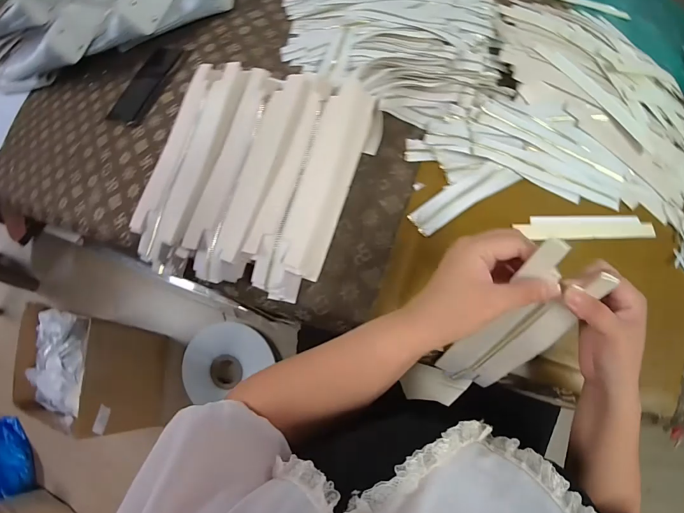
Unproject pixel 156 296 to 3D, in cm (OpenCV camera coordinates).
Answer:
(-61.4, 12.4, 118.9)

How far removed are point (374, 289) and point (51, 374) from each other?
3.493 ft

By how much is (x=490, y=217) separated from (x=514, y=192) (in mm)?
50

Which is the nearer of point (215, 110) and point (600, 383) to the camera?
point (600, 383)

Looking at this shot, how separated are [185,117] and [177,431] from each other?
1.204 feet

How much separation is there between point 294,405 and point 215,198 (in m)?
0.243

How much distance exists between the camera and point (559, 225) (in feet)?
1.389

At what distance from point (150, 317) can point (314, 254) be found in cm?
99.4

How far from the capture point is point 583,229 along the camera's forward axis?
0.422 m

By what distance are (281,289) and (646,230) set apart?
19.13 inches

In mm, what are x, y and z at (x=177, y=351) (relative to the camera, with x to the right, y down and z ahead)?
(-544, 307, 1188)

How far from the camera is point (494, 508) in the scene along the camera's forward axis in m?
0.206

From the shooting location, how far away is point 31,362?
0.899 m

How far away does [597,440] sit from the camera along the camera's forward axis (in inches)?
10.61

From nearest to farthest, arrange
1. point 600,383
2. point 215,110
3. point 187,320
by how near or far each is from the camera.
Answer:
point 600,383 < point 215,110 < point 187,320

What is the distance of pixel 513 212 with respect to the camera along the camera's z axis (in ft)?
1.425

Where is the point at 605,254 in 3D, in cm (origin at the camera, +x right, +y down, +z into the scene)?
(33.9, -0.7, 42.3)

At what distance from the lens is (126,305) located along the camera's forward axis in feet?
3.855

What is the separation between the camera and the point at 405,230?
44.2cm

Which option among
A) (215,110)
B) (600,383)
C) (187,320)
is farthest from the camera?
(187,320)

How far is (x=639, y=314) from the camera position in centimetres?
25.0

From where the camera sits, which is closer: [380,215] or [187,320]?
[380,215]
